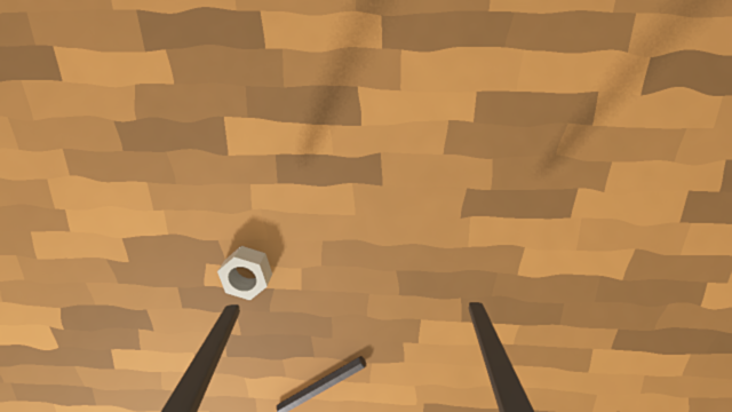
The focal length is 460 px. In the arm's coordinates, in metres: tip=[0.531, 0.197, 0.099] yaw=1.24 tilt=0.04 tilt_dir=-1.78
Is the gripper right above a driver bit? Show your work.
Driver bit: pixel (321, 385)
Spot straight below the gripper: (359, 263)
Offset right in the image: about -0.019 m
Offset up in the image: about -0.067 m
Image right, in the arm's axes = (cos(yaw), sin(yaw)) = (cos(1.24), sin(1.24)) = (0.325, 0.946)
Image up, in the arm's axes = (-sin(yaw), cos(yaw)) = (-0.946, 0.325)
Move = offset right * image right + offset up * image up = -0.019 * (0.325, 0.946) + (-0.067) * (-0.946, 0.325) = (0.057, -0.040) m
New position = tip + move = (0.531, 0.197) + (0.057, -0.040) = (0.588, 0.157) m
Length of the move = sqrt(0.057^2 + (-0.040)^2) = 0.070 m
Lined up (within 0.02 m)? 0.070 >= 0.02, so no
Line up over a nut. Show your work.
Nut: pixel (243, 283)
Spot straight below the gripper: (359, 263)
Offset right in the image: about -0.052 m
Offset up in the image: about -0.008 m
Image right, in the arm's axes = (cos(yaw), sin(yaw)) = (cos(1.24), sin(1.24)) = (0.325, 0.946)
Image up, in the arm's axes = (-sin(yaw), cos(yaw)) = (-0.946, 0.325)
Move = offset right * image right + offset up * image up = -0.052 * (0.325, 0.946) + (-0.008) * (-0.946, 0.325) = (-0.009, -0.052) m
New position = tip + move = (0.531, 0.197) + (-0.009, -0.052) = (0.522, 0.145) m
Length of the move = sqrt((-0.009)^2 + (-0.052)^2) = 0.053 m
Already lined up (within 0.02 m)? 0.053 >= 0.02, so no
